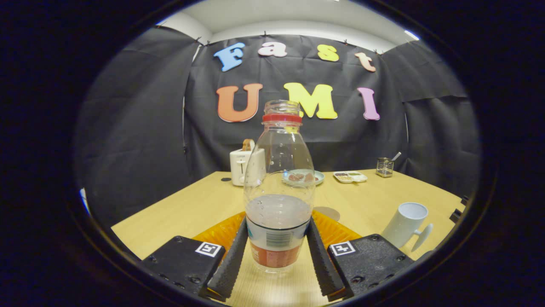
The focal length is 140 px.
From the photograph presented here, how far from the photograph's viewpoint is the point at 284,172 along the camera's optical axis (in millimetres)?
97

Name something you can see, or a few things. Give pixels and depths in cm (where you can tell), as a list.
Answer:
- cup (404,224)
- bottle (279,187): 9.7 cm

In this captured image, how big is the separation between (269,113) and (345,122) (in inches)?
35.21

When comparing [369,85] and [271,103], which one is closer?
[271,103]

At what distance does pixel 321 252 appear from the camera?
6.8 centimetres

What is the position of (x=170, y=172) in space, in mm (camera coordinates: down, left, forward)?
(100, 669, 688)

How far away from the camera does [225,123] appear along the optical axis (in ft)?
2.709

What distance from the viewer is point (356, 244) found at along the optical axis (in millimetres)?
63

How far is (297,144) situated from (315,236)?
85 mm

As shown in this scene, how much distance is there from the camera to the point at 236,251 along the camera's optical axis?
0.251ft

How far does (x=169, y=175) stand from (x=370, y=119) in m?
1.443

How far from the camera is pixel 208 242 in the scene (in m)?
0.077

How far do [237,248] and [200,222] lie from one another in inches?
12.27

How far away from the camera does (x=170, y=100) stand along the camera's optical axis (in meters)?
0.640

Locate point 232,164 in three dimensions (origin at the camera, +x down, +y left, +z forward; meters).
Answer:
(0.028, 0.184, 0.560)

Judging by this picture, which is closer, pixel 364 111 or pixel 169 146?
pixel 169 146

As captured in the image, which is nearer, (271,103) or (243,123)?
(271,103)

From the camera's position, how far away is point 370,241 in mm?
62
